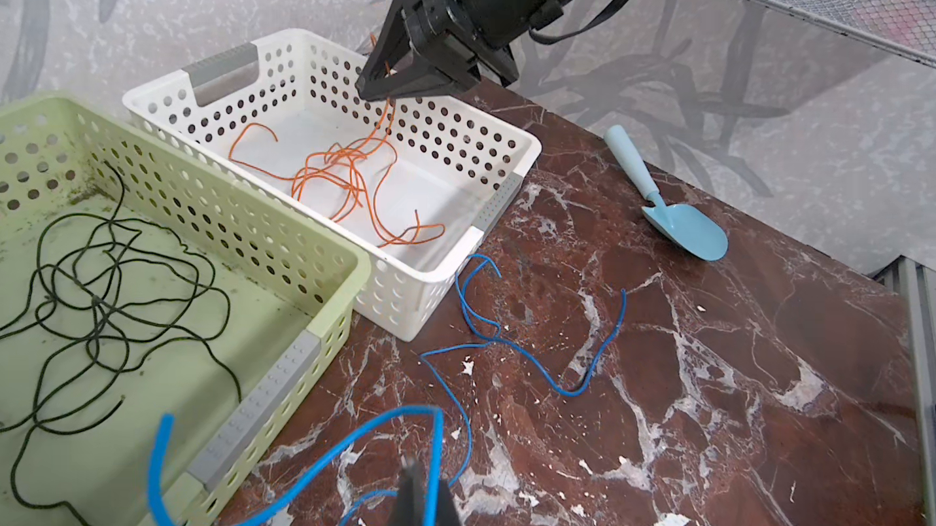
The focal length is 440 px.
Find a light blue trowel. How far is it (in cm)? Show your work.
Position in the image: (687, 227)
Edges: (610, 149), (719, 258)
Size in the image = sqrt((719 - 610)^2 + (258 - 149)^2) = 154 px
Physical size ≈ 17.5 cm
Distance from the camera = focal length * physical size / size in the image = 440 * 17.5 / 154 = 50.0 cm
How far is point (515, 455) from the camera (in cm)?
29.6
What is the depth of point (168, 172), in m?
0.326
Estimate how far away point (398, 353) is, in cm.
33.3
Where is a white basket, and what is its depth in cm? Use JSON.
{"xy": [464, 156], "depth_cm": 45.5}
